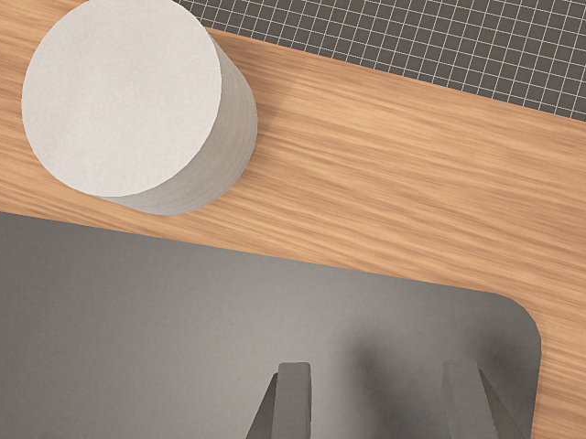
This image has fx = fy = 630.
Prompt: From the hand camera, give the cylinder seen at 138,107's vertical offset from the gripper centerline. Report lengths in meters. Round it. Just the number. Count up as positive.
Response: 0.04

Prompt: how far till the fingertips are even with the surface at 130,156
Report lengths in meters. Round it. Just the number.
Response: 0.04

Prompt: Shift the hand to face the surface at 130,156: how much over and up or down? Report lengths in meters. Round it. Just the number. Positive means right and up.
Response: [-0.06, 0.03]

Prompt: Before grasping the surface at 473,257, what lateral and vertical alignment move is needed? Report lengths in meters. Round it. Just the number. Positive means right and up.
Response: [0.03, 0.00]

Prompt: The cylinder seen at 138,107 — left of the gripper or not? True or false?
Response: true

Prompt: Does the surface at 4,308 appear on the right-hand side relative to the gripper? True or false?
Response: false

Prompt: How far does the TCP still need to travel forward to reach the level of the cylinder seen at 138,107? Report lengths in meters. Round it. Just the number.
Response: 0.05

